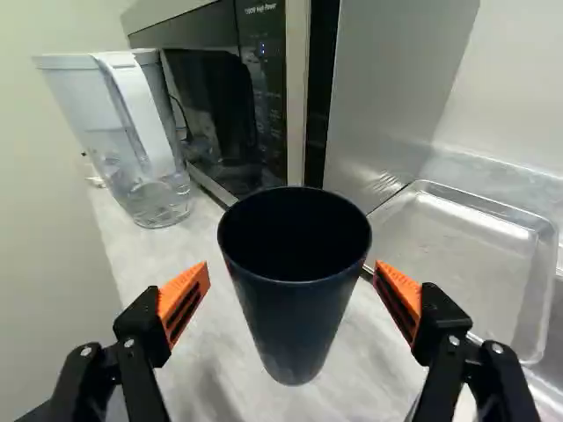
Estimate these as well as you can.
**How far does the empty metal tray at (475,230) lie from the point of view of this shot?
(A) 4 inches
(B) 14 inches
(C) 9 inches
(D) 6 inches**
B

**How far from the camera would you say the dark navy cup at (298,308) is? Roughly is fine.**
4 inches

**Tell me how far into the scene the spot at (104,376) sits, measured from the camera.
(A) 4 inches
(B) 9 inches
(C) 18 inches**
A

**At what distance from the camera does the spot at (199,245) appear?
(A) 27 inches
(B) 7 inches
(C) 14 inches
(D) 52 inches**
C

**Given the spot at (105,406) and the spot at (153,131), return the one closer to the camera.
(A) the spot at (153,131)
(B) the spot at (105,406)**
B

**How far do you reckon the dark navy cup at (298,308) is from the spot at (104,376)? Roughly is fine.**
4 inches

